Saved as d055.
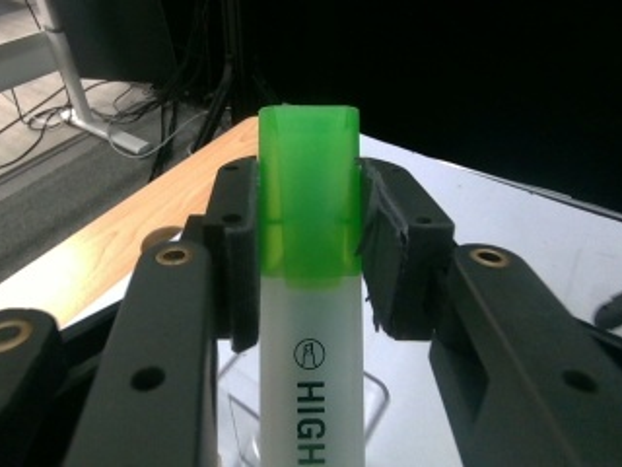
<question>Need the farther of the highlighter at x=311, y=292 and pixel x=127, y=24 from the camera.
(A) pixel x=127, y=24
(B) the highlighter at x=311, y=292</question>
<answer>(A)</answer>
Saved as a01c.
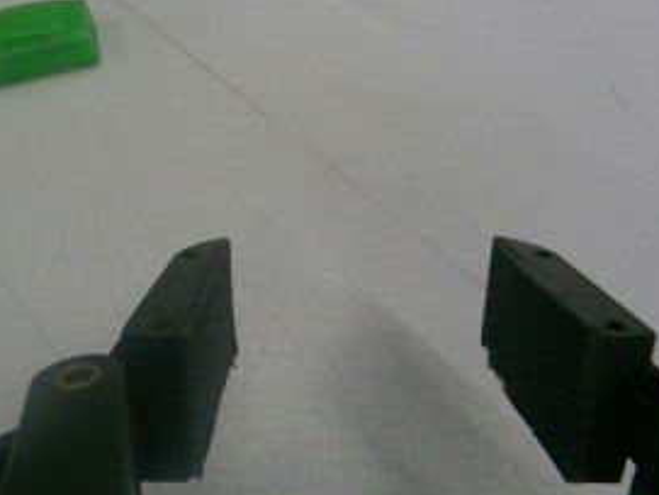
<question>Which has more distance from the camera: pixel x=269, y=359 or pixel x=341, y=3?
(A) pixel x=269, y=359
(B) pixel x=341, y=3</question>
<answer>(B)</answer>
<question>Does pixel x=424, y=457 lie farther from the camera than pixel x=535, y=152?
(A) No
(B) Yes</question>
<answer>(A)</answer>
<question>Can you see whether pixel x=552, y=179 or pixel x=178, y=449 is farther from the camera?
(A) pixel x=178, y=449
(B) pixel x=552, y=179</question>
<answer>(B)</answer>
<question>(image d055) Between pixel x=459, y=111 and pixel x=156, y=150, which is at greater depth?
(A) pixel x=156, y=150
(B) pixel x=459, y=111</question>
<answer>(A)</answer>
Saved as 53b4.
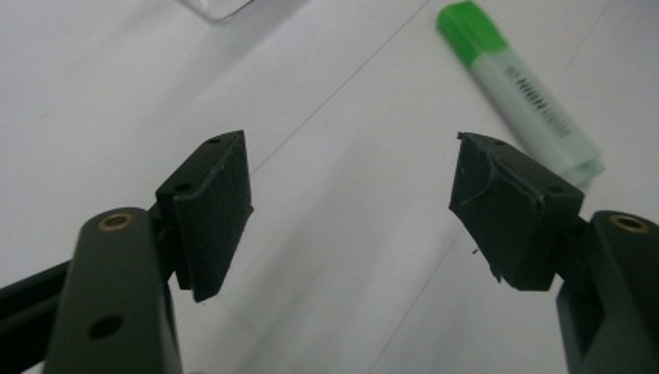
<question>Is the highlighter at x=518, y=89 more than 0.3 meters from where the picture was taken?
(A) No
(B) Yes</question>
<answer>(A)</answer>
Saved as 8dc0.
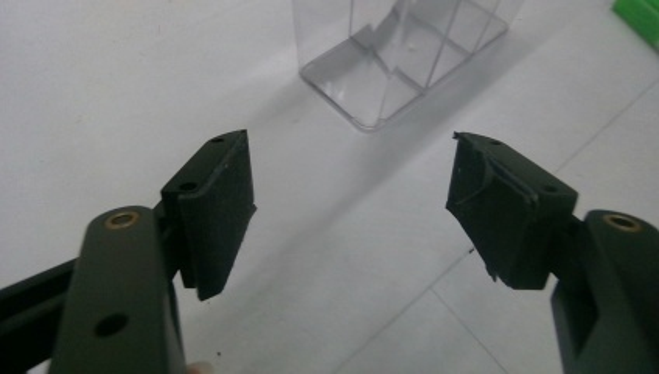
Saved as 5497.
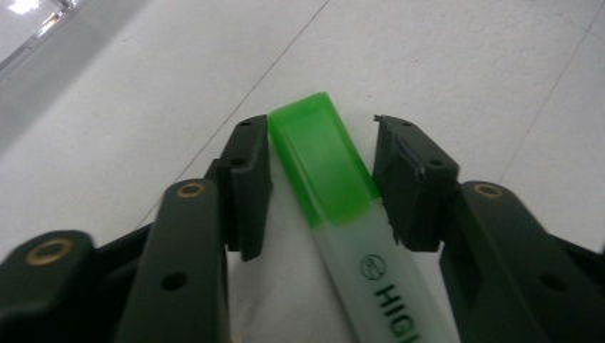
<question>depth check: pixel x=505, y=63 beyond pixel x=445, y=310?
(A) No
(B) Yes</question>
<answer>(B)</answer>
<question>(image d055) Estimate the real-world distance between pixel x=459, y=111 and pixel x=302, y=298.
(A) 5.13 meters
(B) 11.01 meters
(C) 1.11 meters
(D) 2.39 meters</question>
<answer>(C)</answer>
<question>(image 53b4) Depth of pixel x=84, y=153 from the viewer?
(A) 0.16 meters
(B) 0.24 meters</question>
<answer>(A)</answer>
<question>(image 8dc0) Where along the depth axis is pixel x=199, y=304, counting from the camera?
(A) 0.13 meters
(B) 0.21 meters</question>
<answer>(A)</answer>
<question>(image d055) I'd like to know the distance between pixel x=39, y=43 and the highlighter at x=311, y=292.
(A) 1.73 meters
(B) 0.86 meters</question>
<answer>(A)</answer>
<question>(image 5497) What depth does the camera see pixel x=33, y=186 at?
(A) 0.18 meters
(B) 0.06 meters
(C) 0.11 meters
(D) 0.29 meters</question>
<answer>(C)</answer>
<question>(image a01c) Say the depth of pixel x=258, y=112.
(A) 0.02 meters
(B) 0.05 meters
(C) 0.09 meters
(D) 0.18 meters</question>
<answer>(D)</answer>
